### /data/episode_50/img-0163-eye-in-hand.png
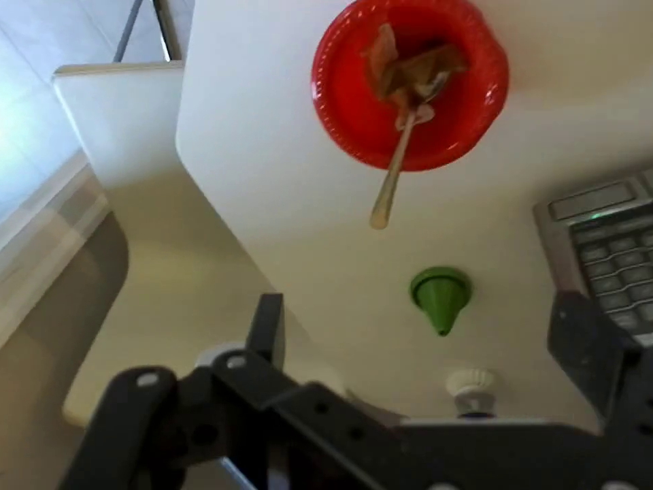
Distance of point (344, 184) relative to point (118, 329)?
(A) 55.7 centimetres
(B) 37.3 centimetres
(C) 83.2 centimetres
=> A
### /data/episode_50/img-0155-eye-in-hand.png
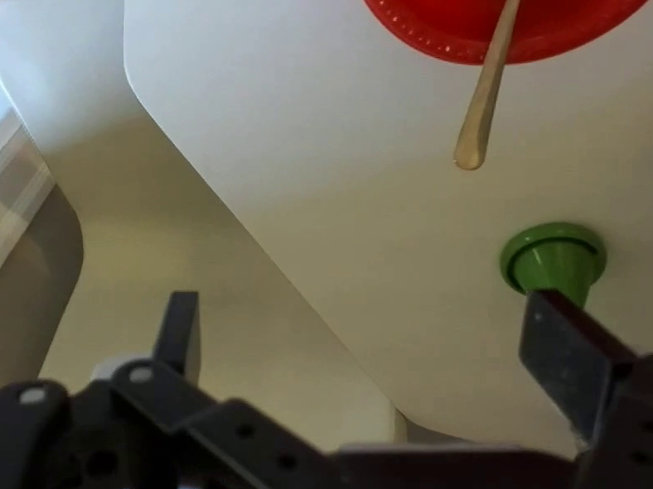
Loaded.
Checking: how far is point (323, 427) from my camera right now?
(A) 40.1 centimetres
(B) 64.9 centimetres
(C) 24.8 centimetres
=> B
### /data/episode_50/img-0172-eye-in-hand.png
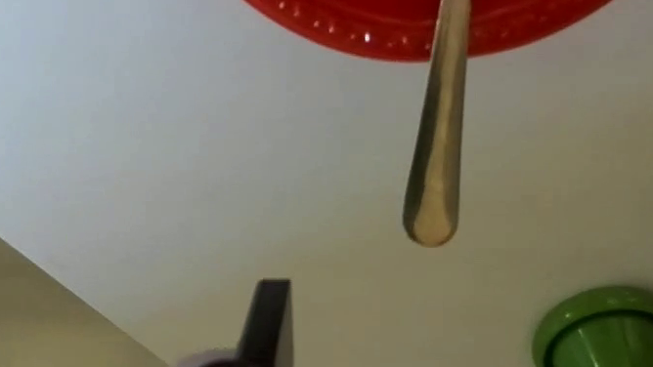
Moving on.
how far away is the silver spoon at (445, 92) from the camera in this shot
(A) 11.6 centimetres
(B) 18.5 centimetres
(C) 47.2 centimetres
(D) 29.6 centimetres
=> B
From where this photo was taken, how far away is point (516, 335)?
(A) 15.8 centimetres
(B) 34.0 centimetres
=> B
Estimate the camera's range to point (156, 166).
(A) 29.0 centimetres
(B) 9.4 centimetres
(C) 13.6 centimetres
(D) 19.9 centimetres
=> A
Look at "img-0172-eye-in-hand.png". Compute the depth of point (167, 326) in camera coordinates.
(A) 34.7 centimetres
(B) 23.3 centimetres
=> A
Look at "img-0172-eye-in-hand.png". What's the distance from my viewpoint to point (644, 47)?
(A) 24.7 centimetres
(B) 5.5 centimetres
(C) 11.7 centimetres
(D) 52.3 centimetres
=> A
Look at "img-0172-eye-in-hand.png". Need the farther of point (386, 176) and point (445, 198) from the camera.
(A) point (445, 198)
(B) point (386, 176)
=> B
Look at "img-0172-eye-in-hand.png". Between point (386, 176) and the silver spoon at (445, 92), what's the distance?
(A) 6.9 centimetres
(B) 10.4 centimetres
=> B
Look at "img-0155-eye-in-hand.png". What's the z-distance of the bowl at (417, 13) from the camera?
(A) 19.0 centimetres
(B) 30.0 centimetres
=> B
